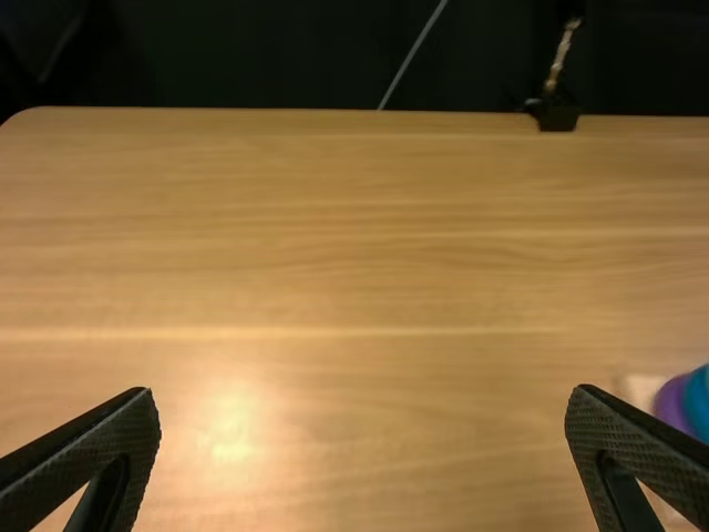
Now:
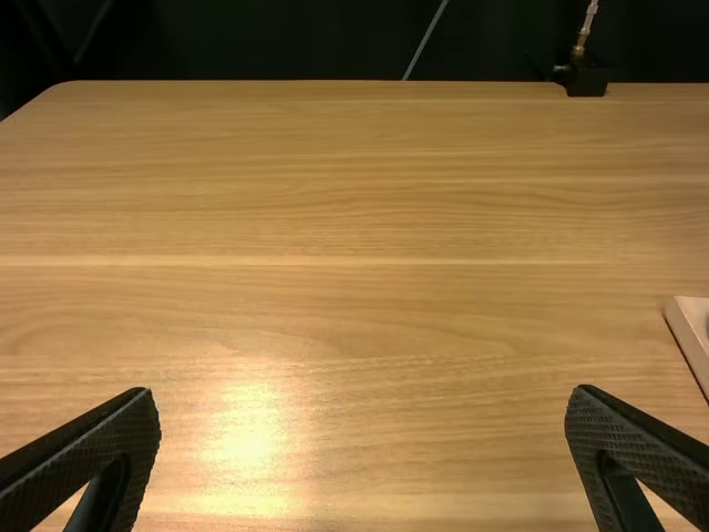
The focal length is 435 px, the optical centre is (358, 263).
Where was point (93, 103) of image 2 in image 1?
[60, 136]
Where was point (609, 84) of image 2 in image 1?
[580, 117]
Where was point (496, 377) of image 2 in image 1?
[461, 461]
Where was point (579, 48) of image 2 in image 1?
[551, 82]
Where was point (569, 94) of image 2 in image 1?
[542, 129]
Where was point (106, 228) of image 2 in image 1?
[80, 294]
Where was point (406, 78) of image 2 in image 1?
[381, 107]
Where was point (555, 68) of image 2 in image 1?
[528, 101]
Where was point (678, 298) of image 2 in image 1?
[629, 379]
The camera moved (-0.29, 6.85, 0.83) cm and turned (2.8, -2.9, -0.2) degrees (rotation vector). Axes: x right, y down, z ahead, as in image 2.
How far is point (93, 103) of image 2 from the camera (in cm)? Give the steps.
In image 1: (60, 136)
Lens distortion: small
With the camera's turn undone = (60, 136) rotated by (-2.8, 2.9, 0.2) degrees = (95, 161)
Shift in y = 161 - 103 = 58 px
Pixels from centre = 161 - 263 = -102 px
Depth = (focal length · move down - pixels from centre · move ahead) / shift = (435 · 6.85 - (-102) · 0.83) / 58 = (2979.75 - (-84.66)) / 58 = 3064.41 / 58 = 52.8 cm
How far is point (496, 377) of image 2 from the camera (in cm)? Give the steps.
In image 1: (461, 461)
Lens distortion: small
With the camera's turn undone = (461, 461) rotated by (-2.8, 2.9, 0.2) degrees = (487, 491)
Shift in y = 491 - 377 = 114 px
Pixels from centre = 491 - 263 = 228 px
Depth = (focal length · move down - pixels from centre · move ahead) / shift = (435 · 6.85 - 228 · 0.83) / 114 = (2979.75 - 189.24) / 114 = 2790.51 / 114 = 24.5 cm
